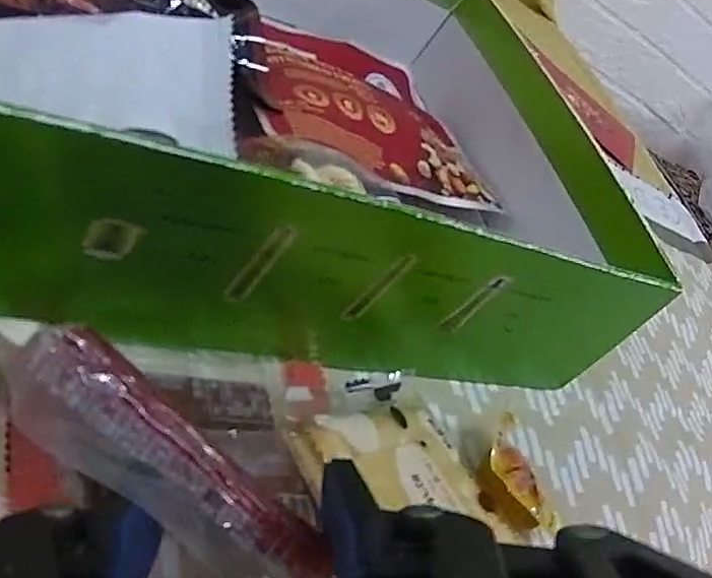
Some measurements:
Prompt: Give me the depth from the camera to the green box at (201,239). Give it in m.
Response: Roughly 0.167 m

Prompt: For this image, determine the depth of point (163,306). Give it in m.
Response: Roughly 0.184 m

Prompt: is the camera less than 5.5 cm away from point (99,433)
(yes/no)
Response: No

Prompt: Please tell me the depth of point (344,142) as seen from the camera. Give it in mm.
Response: Roughly 276 mm

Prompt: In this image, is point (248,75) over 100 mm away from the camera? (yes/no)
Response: Yes

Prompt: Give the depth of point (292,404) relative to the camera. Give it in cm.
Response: Roughly 20.6 cm

